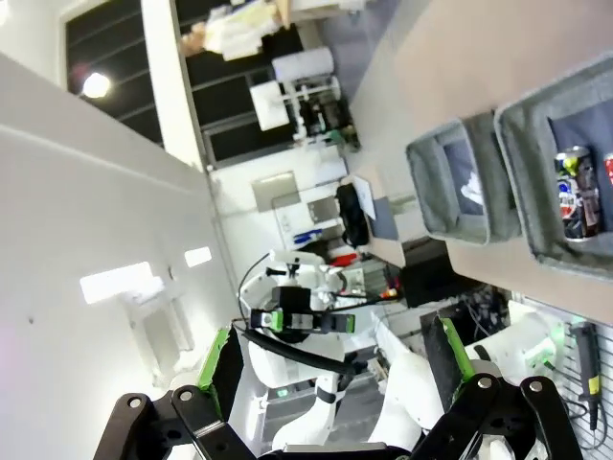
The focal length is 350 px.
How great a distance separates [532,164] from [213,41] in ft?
10.469

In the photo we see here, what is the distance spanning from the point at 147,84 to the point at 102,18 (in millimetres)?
1695

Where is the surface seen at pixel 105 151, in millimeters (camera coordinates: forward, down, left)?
(2554, -732, 1664)

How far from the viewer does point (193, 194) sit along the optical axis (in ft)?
16.455

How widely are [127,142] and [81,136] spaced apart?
84.4 cm

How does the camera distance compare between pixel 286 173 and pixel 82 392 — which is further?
pixel 286 173

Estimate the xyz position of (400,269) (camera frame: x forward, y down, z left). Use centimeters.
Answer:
(182.2, 16.2, -51.3)

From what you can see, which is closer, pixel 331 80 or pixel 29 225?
pixel 29 225

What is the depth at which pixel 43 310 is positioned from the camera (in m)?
1.457

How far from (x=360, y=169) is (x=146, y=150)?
2.543 metres

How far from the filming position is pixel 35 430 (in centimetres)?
108.1

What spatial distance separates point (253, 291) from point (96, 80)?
14.772 feet

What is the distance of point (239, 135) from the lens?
6.055 metres

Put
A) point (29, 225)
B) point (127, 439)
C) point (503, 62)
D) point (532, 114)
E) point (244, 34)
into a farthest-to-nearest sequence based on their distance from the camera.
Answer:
point (244, 34) > point (29, 225) > point (503, 62) > point (532, 114) > point (127, 439)

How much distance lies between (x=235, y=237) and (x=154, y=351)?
378.3cm

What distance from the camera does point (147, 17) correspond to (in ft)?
16.798

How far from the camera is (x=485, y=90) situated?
51.8cm

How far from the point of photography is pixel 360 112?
171.23 inches

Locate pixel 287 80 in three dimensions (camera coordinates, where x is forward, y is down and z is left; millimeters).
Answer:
(4943, -2392, 254)

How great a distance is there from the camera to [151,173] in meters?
3.523

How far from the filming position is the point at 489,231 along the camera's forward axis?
508mm

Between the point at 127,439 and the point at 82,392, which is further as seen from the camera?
the point at 82,392

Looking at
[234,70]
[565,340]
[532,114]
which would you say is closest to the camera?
[532,114]
